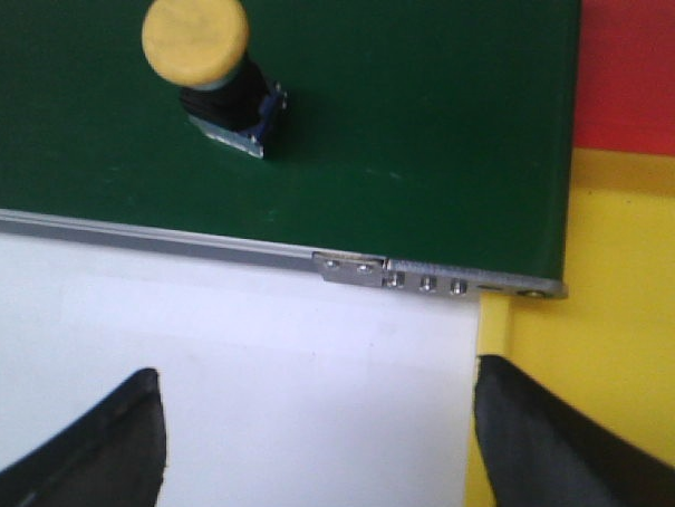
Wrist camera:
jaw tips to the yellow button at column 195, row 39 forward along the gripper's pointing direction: 105mm.
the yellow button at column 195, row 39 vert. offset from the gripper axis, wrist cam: 73mm up.
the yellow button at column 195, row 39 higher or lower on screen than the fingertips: Higher.
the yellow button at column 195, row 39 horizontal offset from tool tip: 44mm to the left.
